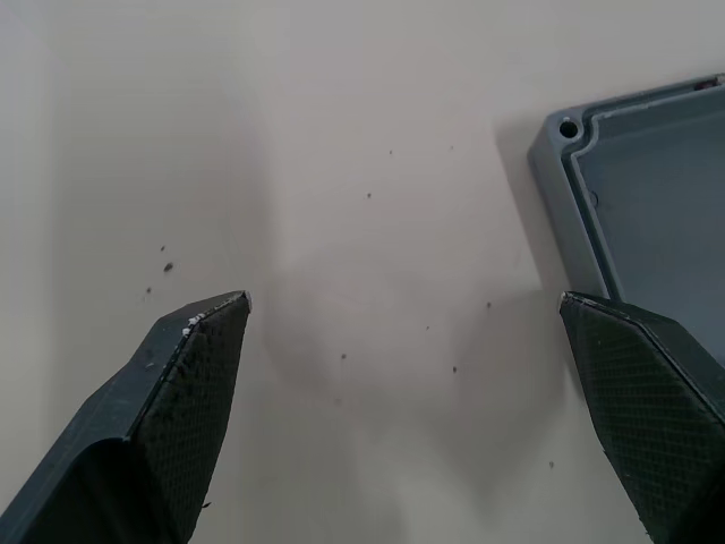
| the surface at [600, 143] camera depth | 10.7cm |
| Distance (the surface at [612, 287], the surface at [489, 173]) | 4.0cm |
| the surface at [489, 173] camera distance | 11.4cm |
